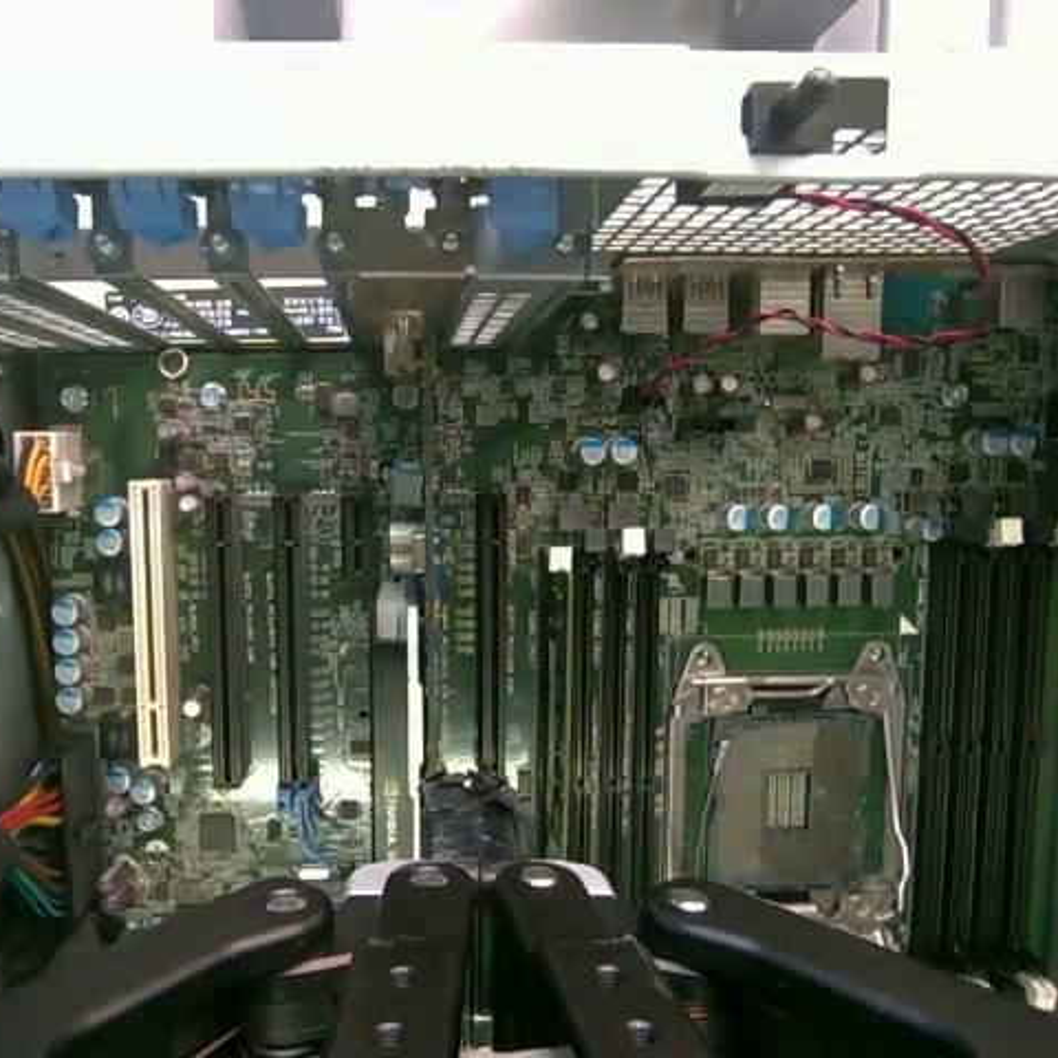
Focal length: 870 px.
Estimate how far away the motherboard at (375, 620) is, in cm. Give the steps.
Physical size ~ 27.2 cm
Endpoints: (56, 620), (929, 620)
Apparent size = 929 - 56 = 873 px
Distance from the camera = focal length * physical size / apparent size = 870 * 27.2 / 873 = 27.1 cm
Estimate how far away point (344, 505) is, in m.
0.263
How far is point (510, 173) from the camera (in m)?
0.116
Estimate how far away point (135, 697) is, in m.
0.269
